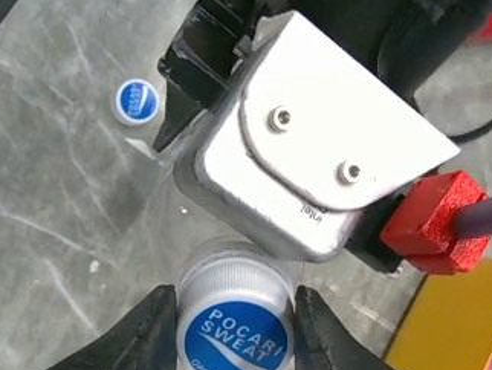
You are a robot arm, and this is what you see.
I need the distance from the fingertips to the bottle cap located at (236,337). Use millimeters. No need to be exact. Reply in plain English. 11 millimetres, roughly.
